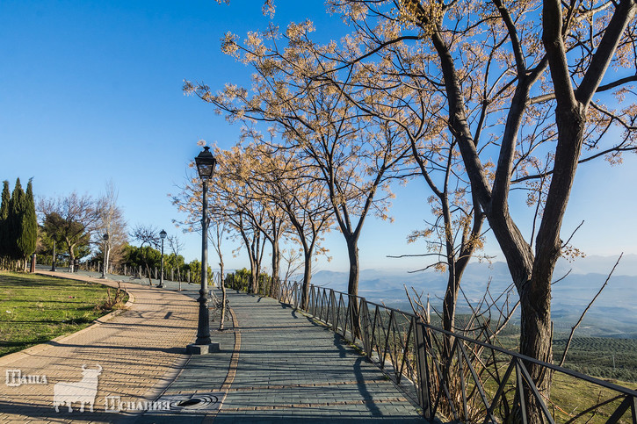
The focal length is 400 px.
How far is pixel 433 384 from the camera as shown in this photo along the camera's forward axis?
5.45 meters

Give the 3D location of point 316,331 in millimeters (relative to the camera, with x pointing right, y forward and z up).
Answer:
(-50, 11312, -3418)

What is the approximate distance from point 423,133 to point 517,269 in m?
6.89

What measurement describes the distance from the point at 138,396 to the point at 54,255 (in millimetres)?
37094

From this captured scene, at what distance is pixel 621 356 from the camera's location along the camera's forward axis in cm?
1967

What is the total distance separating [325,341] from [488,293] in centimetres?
514

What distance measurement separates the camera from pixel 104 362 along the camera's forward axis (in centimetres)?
764

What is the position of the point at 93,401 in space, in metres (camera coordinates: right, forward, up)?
(-3.06, 5.38, -2.58)

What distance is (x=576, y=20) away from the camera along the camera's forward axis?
19.3 ft

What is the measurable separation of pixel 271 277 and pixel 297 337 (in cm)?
1492

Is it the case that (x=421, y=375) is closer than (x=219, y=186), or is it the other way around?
(x=421, y=375)

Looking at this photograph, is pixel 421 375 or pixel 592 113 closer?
pixel 421 375

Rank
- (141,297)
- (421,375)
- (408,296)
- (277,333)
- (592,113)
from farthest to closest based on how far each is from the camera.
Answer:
(141,297) → (277,333) → (592,113) → (408,296) → (421,375)

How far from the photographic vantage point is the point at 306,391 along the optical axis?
5629mm

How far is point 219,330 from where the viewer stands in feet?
36.8

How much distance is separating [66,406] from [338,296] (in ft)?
23.7

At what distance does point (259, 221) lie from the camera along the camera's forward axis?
27.1 meters

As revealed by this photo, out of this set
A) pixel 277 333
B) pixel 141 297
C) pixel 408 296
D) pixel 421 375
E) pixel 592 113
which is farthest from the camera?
pixel 141 297

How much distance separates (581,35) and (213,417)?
8352 millimetres

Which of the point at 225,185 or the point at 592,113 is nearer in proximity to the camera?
the point at 592,113

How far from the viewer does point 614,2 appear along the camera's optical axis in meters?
5.43

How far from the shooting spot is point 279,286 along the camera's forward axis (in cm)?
2131

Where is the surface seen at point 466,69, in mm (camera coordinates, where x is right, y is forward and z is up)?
(3590, 9617, 3462)
